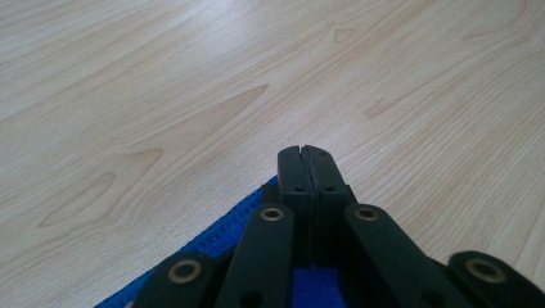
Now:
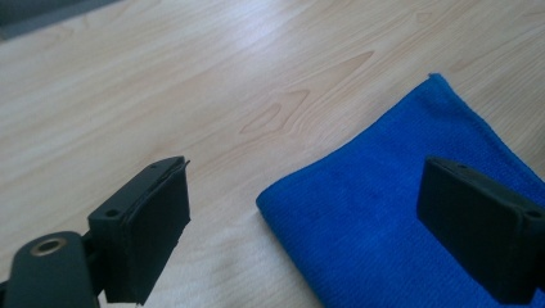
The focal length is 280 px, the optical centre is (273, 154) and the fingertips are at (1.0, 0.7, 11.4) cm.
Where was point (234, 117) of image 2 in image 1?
[37, 198]
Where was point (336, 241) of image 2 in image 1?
out of view
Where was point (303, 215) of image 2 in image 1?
out of view
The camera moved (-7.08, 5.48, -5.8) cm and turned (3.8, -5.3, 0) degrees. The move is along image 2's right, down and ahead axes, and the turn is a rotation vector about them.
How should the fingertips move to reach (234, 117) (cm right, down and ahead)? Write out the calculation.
Match in image 1: (37, 198)
Lens distortion: small
Without the rotation = (37, 198) rotated by (-3.8, 5.3, 0) degrees = (76, 214)
Parallax in x = 76 - 234 = -158 px
Pixels from centre = 76 - 273 = -197 px
Depth = (focal length × move right - pixels from centre × move ahead) / parallax = (280 × (-7.08) - (-197) × (-5.8)) / (-158) = (-1982.4 - 1142.6) / (-158) = -3125 / (-158) = 19.8 cm
Right of the camera = (x - centre x) × depth / focal length = (234 - 273) × 19.8 / 280 = -2.8 cm
Down from the camera = (y - centre y) × depth / focal length = (117 - 154) × 19.8 / 280 = -2.6 cm
From the fingertips = (right, down, depth) - fingertips = (-2.8, -2.6, 19.8) - (1.0, 0.7, 11.4) = (-3.8, -3.3, 8.4) cm
Between the fingers? no
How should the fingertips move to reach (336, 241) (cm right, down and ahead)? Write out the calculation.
Match in image 1: out of view, so can't triangulate
Estimated depth ≈ 14.8 cm
Right of the camera = (x - centre x) × depth / focal length = (336 - 273) × 14.8 / 280 = 3.3 cm
Down from the camera = (y - centre y) × depth / focal length = (241 - 154) × 14.8 / 280 = 4.6 cm
From the fingertips = (right, down, depth) - fingertips = (3.3, 4.6, 14.8) - (1.0, 0.7, 11.4) = (2.3, 3.9, 3.4) cm
Between the fingers? no
